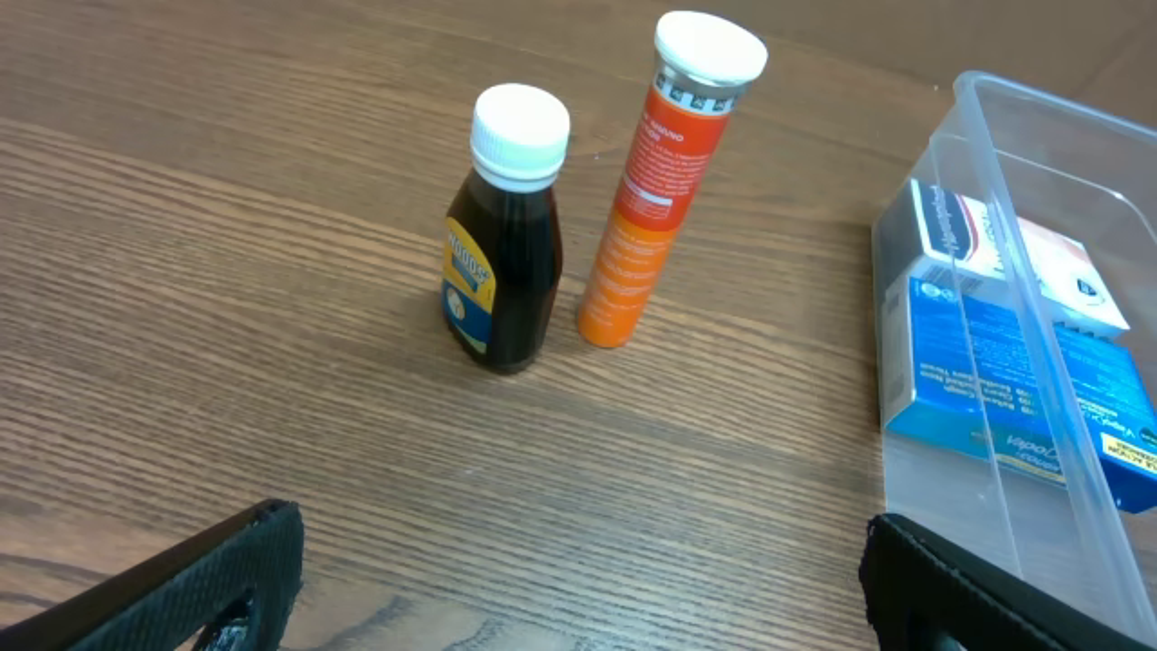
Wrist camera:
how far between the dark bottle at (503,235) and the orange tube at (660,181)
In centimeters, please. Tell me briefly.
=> It comes to 5.6cm.
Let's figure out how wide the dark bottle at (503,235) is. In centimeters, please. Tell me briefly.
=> About 4.2cm across.
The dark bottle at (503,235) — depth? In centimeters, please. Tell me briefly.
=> That's 19.7cm.
